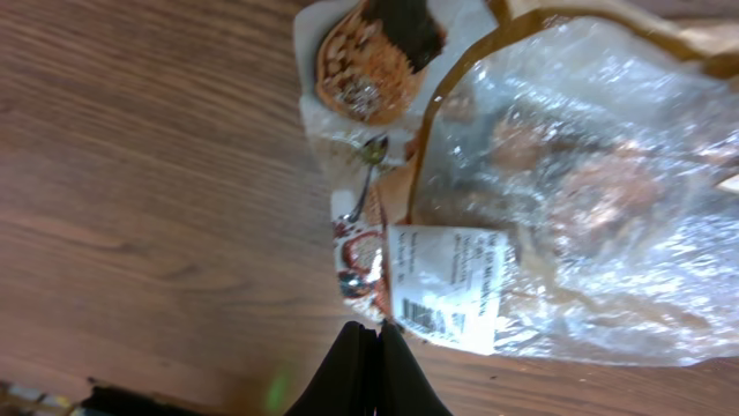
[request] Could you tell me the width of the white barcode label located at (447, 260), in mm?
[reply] approx. 34 mm
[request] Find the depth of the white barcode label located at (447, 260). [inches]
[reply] approx. 4.7 in
